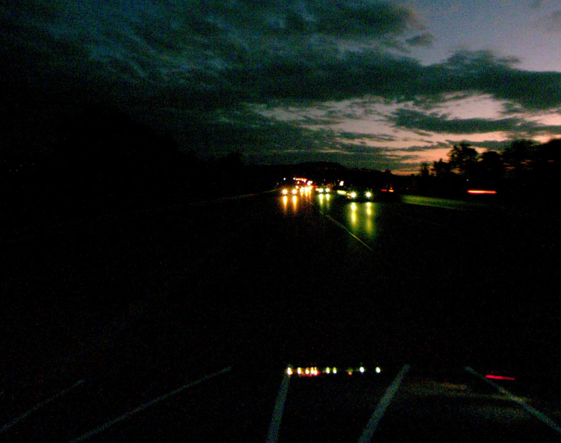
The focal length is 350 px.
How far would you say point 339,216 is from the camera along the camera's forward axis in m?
18.4

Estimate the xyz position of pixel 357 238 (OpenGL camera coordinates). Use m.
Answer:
(2.85, -0.51, -10.60)

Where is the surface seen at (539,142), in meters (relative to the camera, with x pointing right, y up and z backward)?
(36.75, 10.55, -43.08)

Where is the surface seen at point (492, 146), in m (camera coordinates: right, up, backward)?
(37.22, 12.18, -53.29)

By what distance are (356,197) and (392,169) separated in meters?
6.91

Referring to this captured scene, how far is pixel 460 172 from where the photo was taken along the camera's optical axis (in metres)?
65.3

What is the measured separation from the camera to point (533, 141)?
4411 cm

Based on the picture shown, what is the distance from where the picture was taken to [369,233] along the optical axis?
11507 millimetres

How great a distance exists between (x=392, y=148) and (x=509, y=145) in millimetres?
21770

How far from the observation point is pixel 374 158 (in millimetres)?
40276

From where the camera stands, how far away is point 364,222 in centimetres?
1523

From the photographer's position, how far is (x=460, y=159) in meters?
63.8

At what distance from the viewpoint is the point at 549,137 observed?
131ft

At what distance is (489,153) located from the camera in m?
53.7
